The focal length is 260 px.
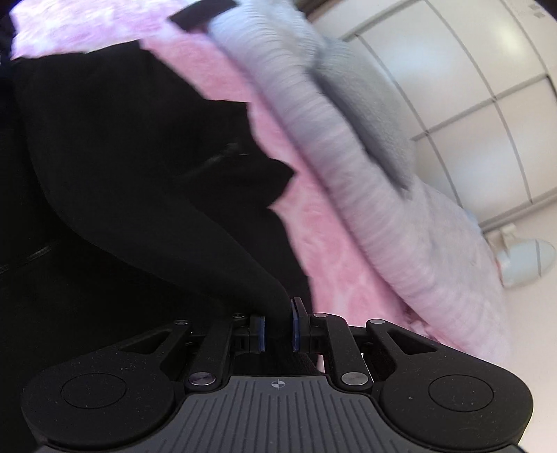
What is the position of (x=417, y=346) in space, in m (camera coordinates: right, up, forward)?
(0.045, -0.033, 0.068)

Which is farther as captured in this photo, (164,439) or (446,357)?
(446,357)

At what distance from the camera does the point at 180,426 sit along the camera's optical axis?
39mm

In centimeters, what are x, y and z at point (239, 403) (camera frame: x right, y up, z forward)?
(-0.7, -3.4, 4.7)

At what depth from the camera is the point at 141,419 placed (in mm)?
39

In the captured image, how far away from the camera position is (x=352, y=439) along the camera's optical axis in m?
0.037

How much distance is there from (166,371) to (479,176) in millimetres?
1772

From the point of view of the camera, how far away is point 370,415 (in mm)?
42

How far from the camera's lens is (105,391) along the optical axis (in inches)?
1.72

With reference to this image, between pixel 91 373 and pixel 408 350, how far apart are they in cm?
9.2

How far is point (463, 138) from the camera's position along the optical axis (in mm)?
1174

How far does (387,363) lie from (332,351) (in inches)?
0.65

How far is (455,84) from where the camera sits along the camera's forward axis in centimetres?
105.5

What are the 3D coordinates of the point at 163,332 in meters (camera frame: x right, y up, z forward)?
(-0.037, -0.031, 0.080)

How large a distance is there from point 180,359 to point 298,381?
0.037 metres

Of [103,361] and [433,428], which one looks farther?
[103,361]

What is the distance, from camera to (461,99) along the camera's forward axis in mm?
1080

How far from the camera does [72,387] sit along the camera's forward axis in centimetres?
4.2

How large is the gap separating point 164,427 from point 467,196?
178.3 centimetres

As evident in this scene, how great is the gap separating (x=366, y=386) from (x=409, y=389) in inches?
0.41
